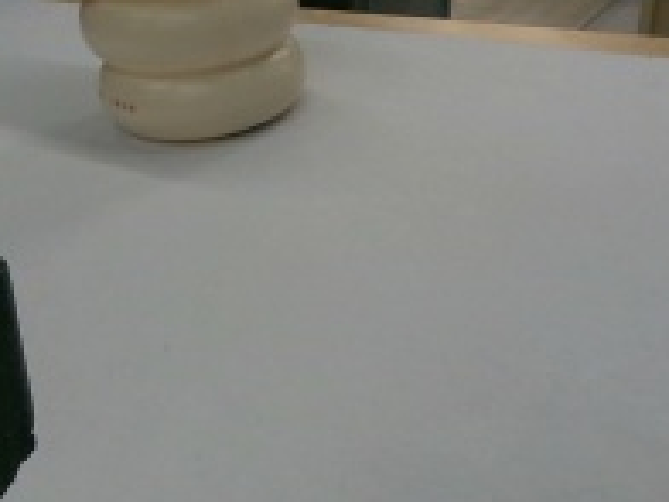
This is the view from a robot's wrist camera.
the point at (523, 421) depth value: 0.19 m
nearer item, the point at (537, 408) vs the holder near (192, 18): the point at (537, 408)
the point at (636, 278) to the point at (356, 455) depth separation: 0.05 m
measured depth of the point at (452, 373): 0.21 m
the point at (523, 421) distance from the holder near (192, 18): 0.23 m
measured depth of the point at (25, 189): 0.33 m
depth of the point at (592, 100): 0.36 m
